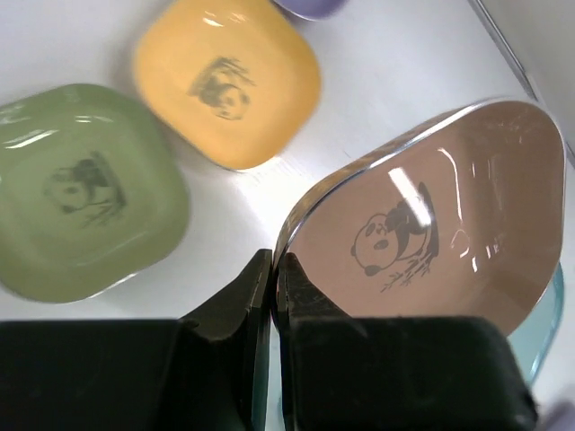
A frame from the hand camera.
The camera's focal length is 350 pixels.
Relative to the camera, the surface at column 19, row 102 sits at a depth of 23.7 cm.
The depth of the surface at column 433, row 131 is 16.5 cm.
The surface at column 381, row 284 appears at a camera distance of 18.7 cm.
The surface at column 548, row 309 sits 40.0 cm from the camera.
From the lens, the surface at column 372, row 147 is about 38.9 cm away.
